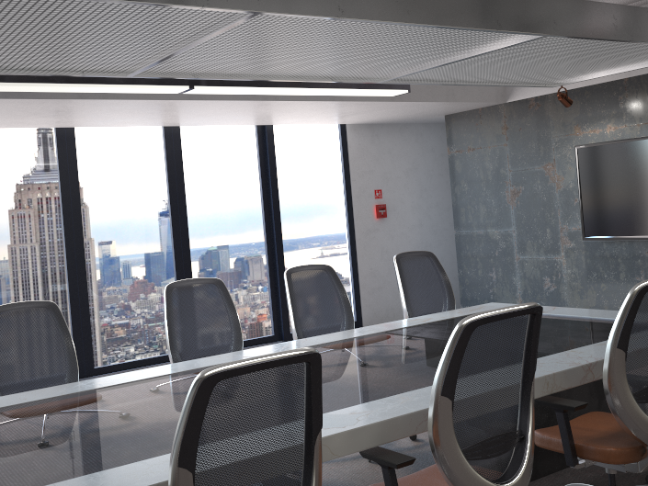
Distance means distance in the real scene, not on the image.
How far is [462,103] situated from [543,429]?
18.0 feet

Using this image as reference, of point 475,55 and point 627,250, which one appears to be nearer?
point 475,55

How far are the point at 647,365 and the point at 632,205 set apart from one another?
14.7ft

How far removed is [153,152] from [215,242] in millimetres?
1205

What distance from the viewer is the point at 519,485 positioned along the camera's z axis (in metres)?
2.88

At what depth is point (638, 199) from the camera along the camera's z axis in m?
7.55

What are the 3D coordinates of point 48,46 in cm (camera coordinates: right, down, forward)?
(-115, -82, 338)

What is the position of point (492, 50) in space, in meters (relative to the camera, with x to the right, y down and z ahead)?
(0.88, -1.01, 4.21)

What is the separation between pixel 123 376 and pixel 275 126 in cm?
555

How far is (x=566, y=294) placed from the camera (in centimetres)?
851

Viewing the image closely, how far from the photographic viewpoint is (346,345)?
15.4 feet

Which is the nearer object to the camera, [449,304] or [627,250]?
[449,304]

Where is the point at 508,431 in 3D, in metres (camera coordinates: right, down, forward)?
(0.67, 0.69, 3.01)

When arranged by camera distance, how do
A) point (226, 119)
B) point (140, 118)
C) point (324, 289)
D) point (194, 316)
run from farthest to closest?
point (226, 119) > point (140, 118) > point (324, 289) > point (194, 316)

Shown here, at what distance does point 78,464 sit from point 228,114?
5524mm

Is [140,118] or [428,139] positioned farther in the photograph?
[428,139]

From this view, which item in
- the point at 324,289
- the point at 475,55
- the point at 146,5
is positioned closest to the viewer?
the point at 146,5

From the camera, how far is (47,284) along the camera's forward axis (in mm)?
8061

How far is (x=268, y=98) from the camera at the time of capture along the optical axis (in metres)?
7.23

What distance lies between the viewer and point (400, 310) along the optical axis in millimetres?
10435

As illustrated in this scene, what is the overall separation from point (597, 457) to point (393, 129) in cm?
740

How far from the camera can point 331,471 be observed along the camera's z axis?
15.9 feet

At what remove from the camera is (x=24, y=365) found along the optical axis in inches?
174
